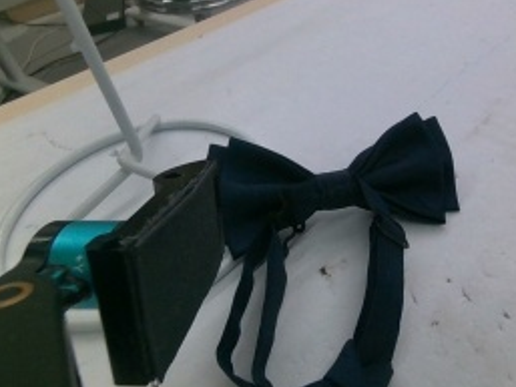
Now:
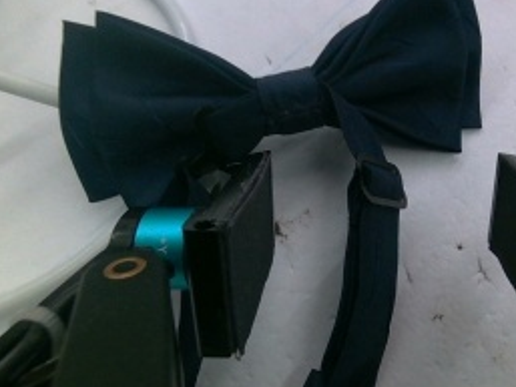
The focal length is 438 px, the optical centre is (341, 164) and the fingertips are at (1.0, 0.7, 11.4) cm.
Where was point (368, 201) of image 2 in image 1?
[380, 233]
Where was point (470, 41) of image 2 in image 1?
[444, 155]
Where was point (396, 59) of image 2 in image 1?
[397, 163]
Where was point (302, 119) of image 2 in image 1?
[341, 196]
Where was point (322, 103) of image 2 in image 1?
[353, 186]
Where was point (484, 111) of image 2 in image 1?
[460, 201]
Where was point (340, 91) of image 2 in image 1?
[365, 180]
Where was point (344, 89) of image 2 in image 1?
[367, 179]
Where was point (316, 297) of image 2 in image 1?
[348, 311]
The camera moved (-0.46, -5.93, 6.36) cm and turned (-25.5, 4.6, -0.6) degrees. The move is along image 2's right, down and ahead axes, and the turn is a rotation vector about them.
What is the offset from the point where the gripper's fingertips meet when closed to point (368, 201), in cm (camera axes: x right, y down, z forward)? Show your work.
Match in image 1: (380, 233)
Lens distortion: small
Corrected for the turn = (380, 233) rotated by (25.5, -4.6, 0.6) degrees = (345, 34)
Disparity in y = 34 - 201 = -167 px
Pixels from centre = 34 - 164 = -130 px
Depth = (focal length * move down - pixels from centre * move ahead) / disparity = (438 * (-5.93) - (-130) * 6.36) / (-167) = (-2597.34 - (-826.8)) / (-167) = -1770.54 / (-167) = 10.6 cm
Right of the camera = (x - centre x) * depth / focal length = (368 - 341) * 10.6 / 438 = 0.7 cm
Down from the camera = (y - centre y) * depth / focal length = (201 - 164) * 10.6 / 438 = 0.9 cm
From the fingertips = (right, down, depth) - fingertips = (0.7, 0.9, 10.6) - (1.0, 0.7, 11.4) = (-0.3, 0.2, -0.8) cm
Would the fingertips close on that exact spot? yes
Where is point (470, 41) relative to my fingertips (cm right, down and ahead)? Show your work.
Match in image 1: (444, 155)
Lens distortion: small
Corrected for the turn = (444, 155) rotated by (25.5, -4.6, 0.6) degrees = (418, -53)
Disparity in y = -53 - 41 = -94 px
Pixels from centre = -53 - 164 = -217 px
Depth = (focal length * move down - pixels from centre * move ahead) / disparity = (438 * (-5.93) - (-217) * 6.36) / (-94) = (-2597.34 - (-1380.12)) / (-94) = -1217.22 / (-94) = 12.9 cm
Right of the camera = (x - centre x) * depth / focal length = (470 - 341) * 12.9 / 438 = 3.8 cm
Down from the camera = (y - centre y) * depth / focal length = (41 - 164) * 12.9 / 438 = -3.6 cm
From the fingertips = (right, down, depth) - fingertips = (3.8, -3.6, 12.9) - (1.0, 0.7, 11.4) = (2.8, -4.3, 1.5) cm
Would the fingertips close on that exact spot? no
